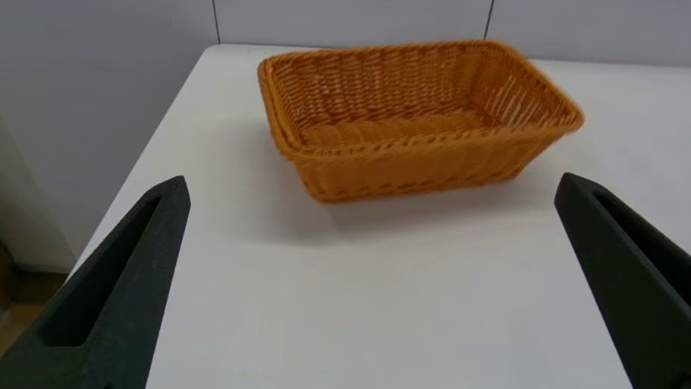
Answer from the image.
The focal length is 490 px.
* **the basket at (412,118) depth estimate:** 613 millimeters
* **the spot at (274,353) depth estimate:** 363 millimeters
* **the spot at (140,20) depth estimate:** 753 millimeters
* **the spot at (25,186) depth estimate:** 1050 millimeters
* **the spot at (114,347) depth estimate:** 76 millimeters
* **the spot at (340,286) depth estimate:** 413 millimeters
